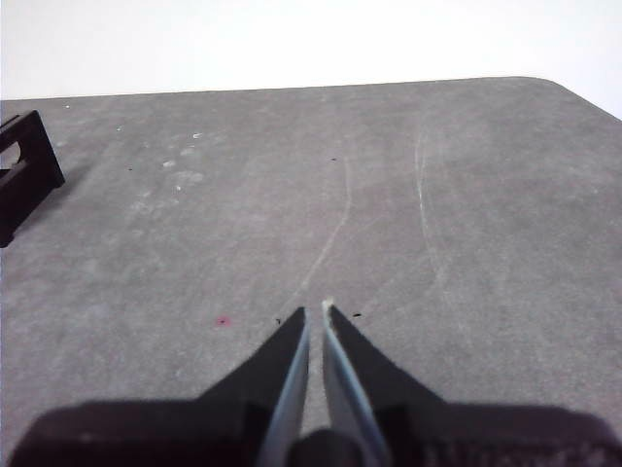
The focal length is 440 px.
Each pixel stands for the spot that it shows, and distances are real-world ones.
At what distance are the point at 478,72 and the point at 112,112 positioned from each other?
0.580 meters

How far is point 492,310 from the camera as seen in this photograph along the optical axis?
0.957 feet

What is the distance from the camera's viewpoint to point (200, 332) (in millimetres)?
285

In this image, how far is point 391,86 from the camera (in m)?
0.719

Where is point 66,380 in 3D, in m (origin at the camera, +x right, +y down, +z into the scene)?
(-0.147, 0.087, 0.257)

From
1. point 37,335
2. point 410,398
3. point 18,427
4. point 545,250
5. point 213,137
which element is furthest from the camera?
point 213,137

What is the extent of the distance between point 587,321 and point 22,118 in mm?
489

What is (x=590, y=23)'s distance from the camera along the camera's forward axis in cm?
68.3

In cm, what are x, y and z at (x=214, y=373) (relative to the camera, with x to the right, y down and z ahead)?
(-6.1, 8.3, 25.9)

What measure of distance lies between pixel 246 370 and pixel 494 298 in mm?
252

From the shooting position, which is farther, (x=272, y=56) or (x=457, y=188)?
(x=272, y=56)

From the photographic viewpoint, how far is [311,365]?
26.2 centimetres

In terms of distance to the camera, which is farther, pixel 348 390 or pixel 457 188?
pixel 457 188

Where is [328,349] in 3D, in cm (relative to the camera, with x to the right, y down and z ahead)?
(0.2, 2.9, 10.7)

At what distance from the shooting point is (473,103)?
0.631m

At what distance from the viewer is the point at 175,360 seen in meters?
0.267

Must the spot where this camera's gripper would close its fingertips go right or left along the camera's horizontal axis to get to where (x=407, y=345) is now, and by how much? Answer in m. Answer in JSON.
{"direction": "right", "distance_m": 0.055}

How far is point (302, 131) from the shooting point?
1.854 feet

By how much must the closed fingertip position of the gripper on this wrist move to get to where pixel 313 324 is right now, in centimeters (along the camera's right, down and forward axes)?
(-0.3, 3.5, 15.4)

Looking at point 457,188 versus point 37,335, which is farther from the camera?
point 457,188

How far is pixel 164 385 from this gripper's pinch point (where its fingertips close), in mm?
161

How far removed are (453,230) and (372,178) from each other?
4.51 inches

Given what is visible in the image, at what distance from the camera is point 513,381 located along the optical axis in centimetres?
24.7

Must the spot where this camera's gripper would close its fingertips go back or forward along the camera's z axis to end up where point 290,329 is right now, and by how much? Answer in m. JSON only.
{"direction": "back", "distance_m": 0.024}

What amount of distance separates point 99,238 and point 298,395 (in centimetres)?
33.1

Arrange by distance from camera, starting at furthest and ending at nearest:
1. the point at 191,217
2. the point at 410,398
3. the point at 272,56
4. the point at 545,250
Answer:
the point at 272,56 > the point at 191,217 > the point at 545,250 > the point at 410,398

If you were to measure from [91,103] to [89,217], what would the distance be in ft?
1.206
